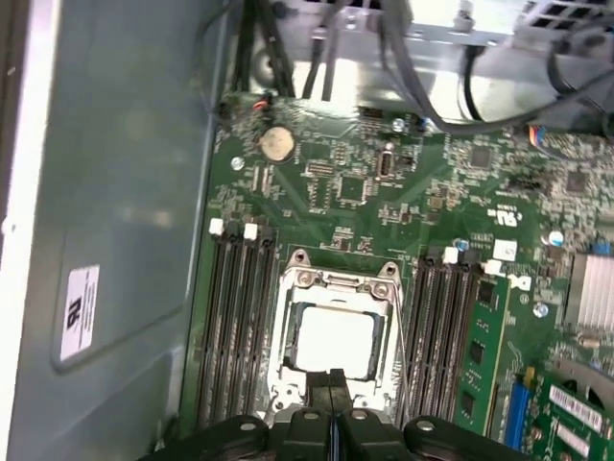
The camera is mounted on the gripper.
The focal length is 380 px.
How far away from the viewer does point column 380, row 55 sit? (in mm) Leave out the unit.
244
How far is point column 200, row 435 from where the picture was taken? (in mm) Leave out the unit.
97
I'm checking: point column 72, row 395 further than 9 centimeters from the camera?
yes
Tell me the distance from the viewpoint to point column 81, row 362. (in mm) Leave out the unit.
134
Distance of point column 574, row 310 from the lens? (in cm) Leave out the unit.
22.0
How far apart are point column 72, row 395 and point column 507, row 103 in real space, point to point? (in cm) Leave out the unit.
27.4
